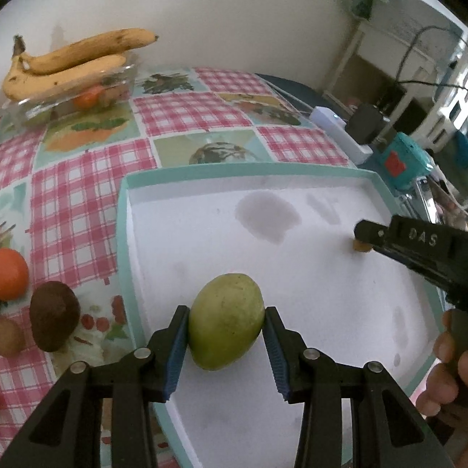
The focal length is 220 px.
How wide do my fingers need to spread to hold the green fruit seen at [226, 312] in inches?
1.5
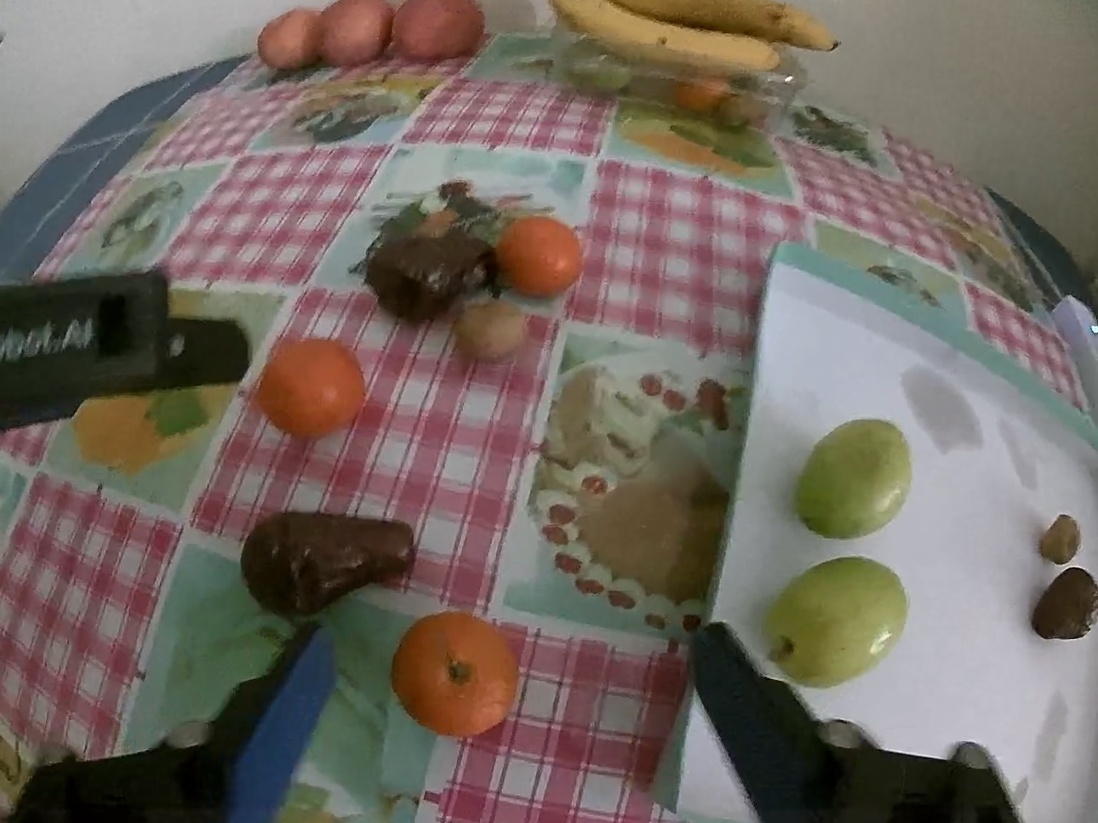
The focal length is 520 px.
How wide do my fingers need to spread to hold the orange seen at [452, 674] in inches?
1.4
